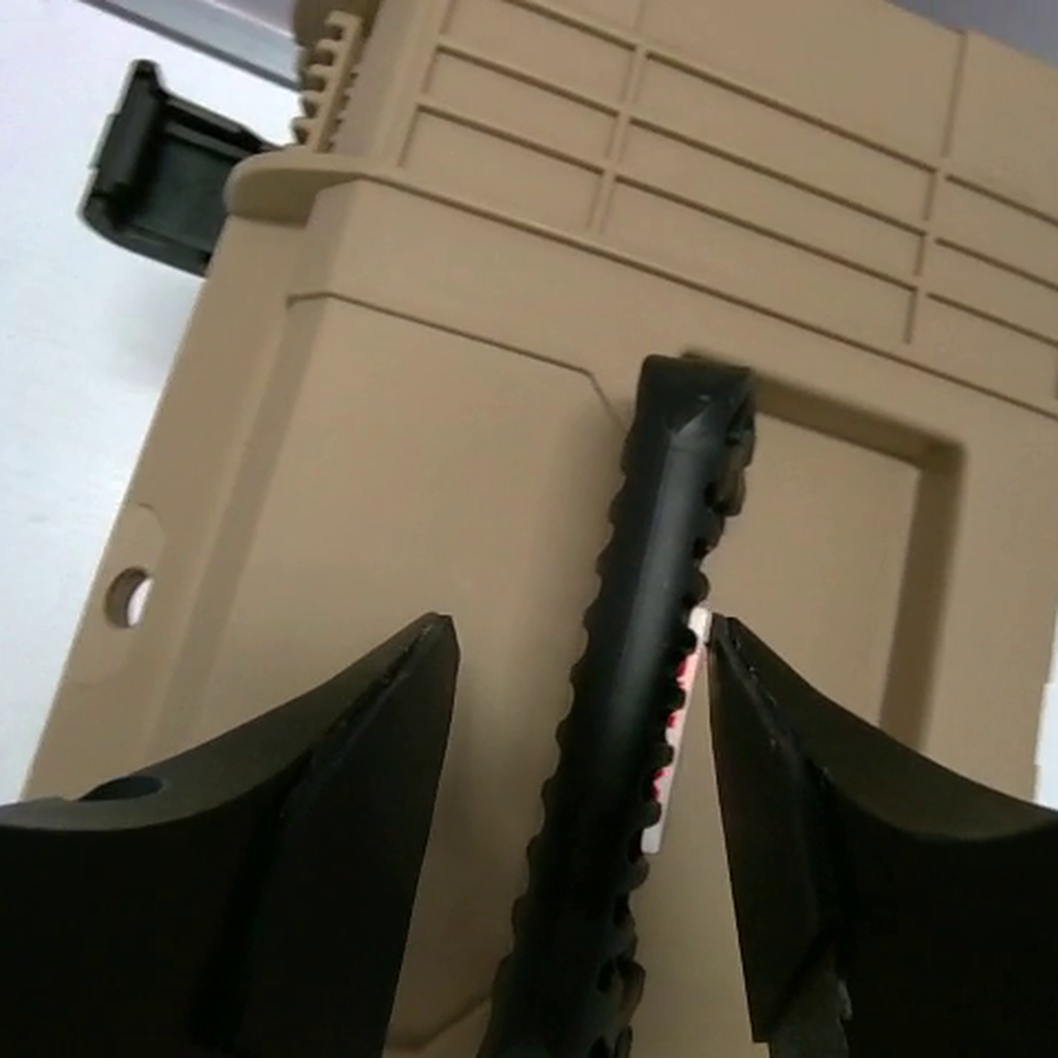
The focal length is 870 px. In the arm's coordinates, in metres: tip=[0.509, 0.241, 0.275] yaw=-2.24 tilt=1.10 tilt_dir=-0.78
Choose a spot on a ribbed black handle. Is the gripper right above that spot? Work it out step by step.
Ribbed black handle: pixel (567, 986)
Going straight down, the gripper lands at: (579, 637)
Error right in the image ~ 0.000 m
Error up in the image ~ -0.056 m
Image right, in the arm's axes = (cos(yaw), sin(yaw)) = (cos(-2.24), sin(-2.24)) = (-0.620, -0.784)
Image up, in the arm's axes = (-sin(yaw), cos(yaw)) = (0.784, -0.620)
Move = error right * image right + error up * image up = 0.000 * (-0.620, -0.784) + (-0.056) * (0.784, -0.620) = (-0.044, 0.035) m
Target = tip + move = (0.509, 0.241) + (-0.044, 0.035) = (0.465, 0.276) m
Length of the move = sqrt((-0.044)**2 + 0.035**2) = 0.056 m
Lined up (within 0.02 m)? 0.056 >= 0.02, so no
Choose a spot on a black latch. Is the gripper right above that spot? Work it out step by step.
Black latch: pixel (166, 155)
Going straight down, the gripper lands at: (579, 637)
Error right in the image ~ -0.110 m
Error up in the image ~ 0.149 m
Image right, in the arm's axes = (cos(yaw), sin(yaw)) = (cos(-2.24), sin(-2.24)) = (-0.620, -0.784)
Image up, in the arm's axes = (-sin(yaw), cos(yaw)) = (0.784, -0.620)
Move = error right * image right + error up * image up = -0.110 * (-0.620, -0.784) + 0.149 * (0.784, -0.620) = (0.185, -0.006) m
Target = tip + move = (0.509, 0.241) + (0.185, -0.006) = (0.694, 0.235) m
Length of the move = sqrt(0.185**2 + (-0.006)**2) = 0.185 m
Lined up (within 0.02 m)? 0.185 >= 0.02, so no
